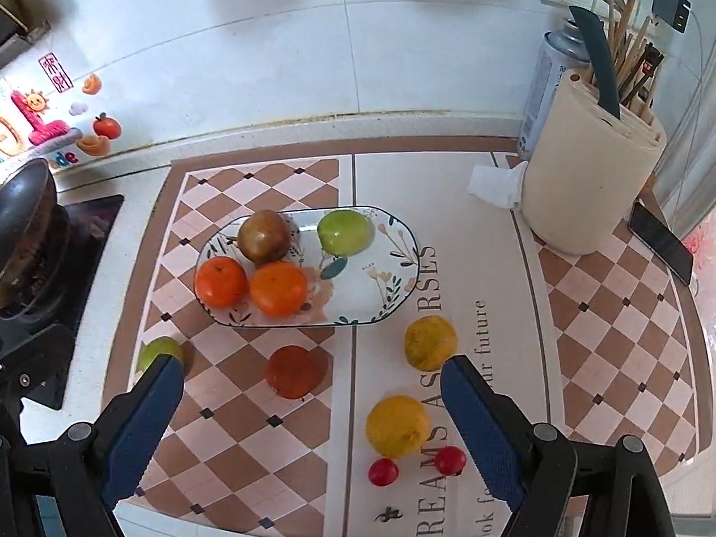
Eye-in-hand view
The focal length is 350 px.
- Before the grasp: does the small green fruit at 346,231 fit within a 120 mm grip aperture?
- Yep.
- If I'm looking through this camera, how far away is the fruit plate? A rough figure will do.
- It's 411 mm away.
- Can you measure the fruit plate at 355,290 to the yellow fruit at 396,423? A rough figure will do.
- roughly 171 mm
